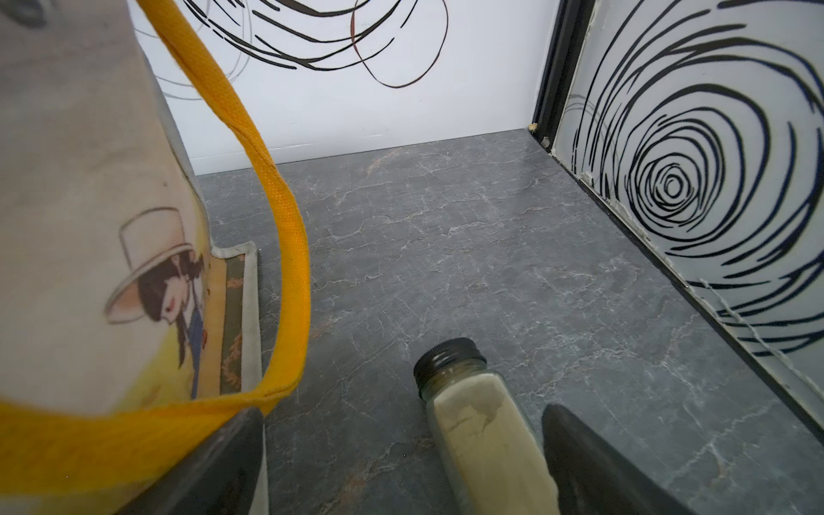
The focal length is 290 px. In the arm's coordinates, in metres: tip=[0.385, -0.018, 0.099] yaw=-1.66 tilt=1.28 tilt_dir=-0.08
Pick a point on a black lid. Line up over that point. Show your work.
Black lid: pixel (459, 349)
Going straight down, the gripper lands at: (412, 485)
Offset right in the picture ≈ 0.029 m
Offset up in the picture ≈ 0.051 m
Picture right, in the arm's axes = (cos(yaw), sin(yaw)) = (cos(-1.66), sin(-1.66)) = (-0.089, -0.996)
Picture up, in the arm's axes = (-sin(yaw), cos(yaw)) = (0.996, -0.089)
Move = offset right * picture right + offset up * picture up = 0.029 * (-0.089, -0.996) + 0.051 * (0.996, -0.089) = (0.048, -0.033) m
New position = tip + move = (0.385, -0.018) + (0.048, -0.033) = (0.433, -0.051) m
Distance to move = sqrt(0.048^2 + (-0.033)^2) = 0.058 m
Lined up already (within 0.02 m)? 0.058 >= 0.02, so no
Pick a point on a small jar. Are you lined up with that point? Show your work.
Small jar: pixel (502, 481)
Going straight down, the gripper lands at: (412, 485)
Offset right in the picture ≈ 0.039 m
Offset up in the picture ≈ -0.007 m
Picture right, in the arm's axes = (cos(yaw), sin(yaw)) = (cos(-1.66), sin(-1.66)) = (-0.089, -0.996)
Picture up, in the arm's axes = (-sin(yaw), cos(yaw)) = (0.996, -0.089)
Move = offset right * picture right + offset up * picture up = 0.039 * (-0.089, -0.996) + (-0.007) * (0.996, -0.089) = (-0.010, -0.038) m
New position = tip + move = (0.385, -0.018) + (-0.010, -0.038) = (0.375, -0.056) m
Distance to move = sqrt((-0.010)^2 + (-0.038)^2) = 0.039 m
Lined up (within 0.02 m)? 0.039 >= 0.02, so no
